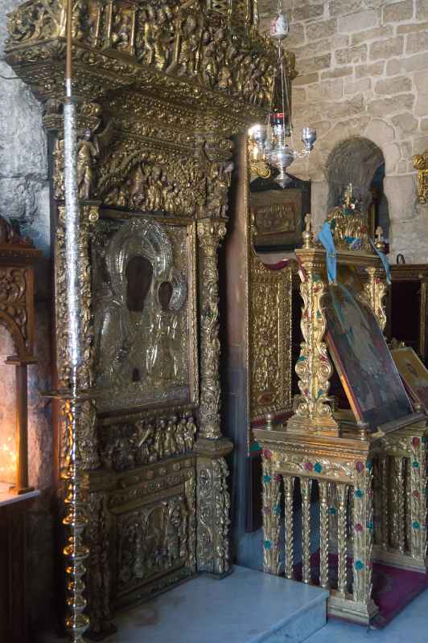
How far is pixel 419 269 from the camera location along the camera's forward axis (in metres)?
6.47

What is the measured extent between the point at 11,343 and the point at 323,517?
1.71 m

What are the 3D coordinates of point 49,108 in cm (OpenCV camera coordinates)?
(-64, -83, 293)

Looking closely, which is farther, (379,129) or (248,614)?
(379,129)

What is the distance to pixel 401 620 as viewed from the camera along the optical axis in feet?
11.8

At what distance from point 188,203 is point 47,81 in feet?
3.37

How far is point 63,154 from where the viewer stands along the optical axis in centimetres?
293

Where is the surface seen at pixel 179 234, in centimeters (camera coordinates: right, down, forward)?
(-17, -43, 372)

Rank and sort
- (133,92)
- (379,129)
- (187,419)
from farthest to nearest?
(379,129) > (187,419) > (133,92)

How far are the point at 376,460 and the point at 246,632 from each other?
173cm

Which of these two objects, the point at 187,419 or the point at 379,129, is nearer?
the point at 187,419

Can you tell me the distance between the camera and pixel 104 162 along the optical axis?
10.4 feet

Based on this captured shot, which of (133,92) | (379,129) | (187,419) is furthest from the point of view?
(379,129)

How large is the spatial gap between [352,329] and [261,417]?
0.69 meters

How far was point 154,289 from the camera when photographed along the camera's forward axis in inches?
141

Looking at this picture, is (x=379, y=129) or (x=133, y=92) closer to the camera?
(x=133, y=92)

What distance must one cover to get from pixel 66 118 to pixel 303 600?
2356mm

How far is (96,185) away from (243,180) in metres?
1.03

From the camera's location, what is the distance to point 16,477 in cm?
279

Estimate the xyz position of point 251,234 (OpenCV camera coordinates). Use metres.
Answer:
(0.20, -0.46, 4.02)

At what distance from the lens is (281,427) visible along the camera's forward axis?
379 centimetres

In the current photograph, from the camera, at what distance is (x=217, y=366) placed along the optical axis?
12.4 feet

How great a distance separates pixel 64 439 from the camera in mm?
3037
